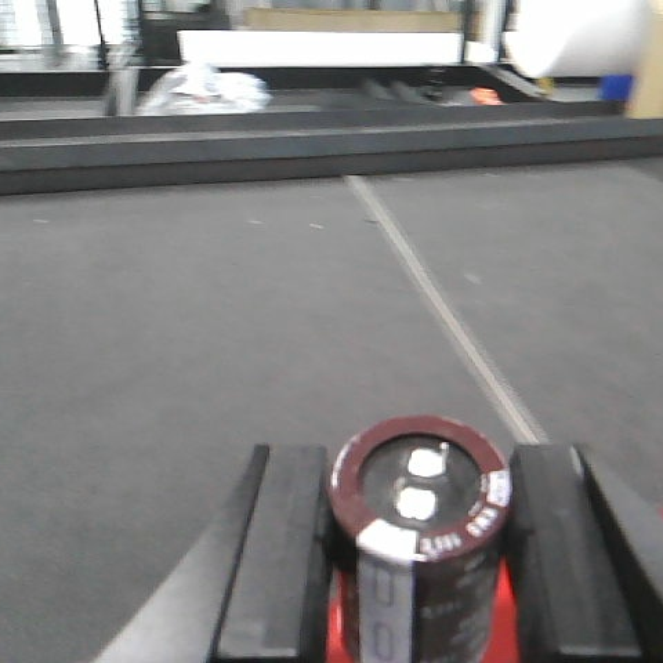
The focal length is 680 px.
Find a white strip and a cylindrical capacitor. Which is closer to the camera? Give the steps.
White strip: pixel (504, 399), depth ≈ 67.6 cm
Cylindrical capacitor: pixel (421, 486), depth ≈ 11.0 cm
Compare the depths: 11.0 < 67.6
Answer: cylindrical capacitor
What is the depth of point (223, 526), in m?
0.096
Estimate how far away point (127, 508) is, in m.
0.539
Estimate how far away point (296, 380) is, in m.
0.683
